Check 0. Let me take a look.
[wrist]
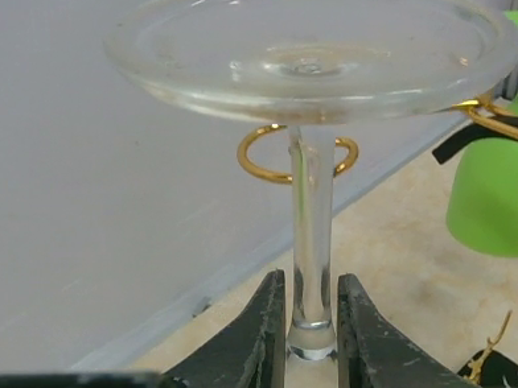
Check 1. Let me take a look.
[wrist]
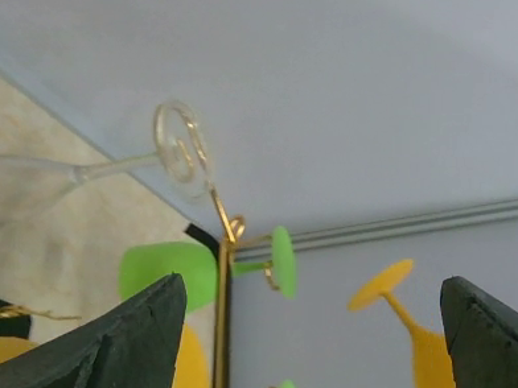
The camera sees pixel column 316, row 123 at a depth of 0.729 meters.
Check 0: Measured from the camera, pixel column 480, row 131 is 0.258 meters away.
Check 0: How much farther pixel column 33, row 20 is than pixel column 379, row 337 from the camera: 0.271 meters.
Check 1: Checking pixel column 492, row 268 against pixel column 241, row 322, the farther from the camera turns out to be pixel column 241, row 322.
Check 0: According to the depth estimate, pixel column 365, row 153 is 0.673 meters from the camera.
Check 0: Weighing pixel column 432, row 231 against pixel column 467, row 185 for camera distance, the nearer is pixel column 467, row 185.
